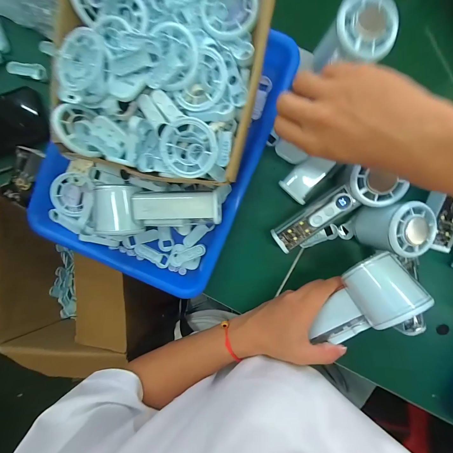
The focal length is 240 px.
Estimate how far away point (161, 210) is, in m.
0.27
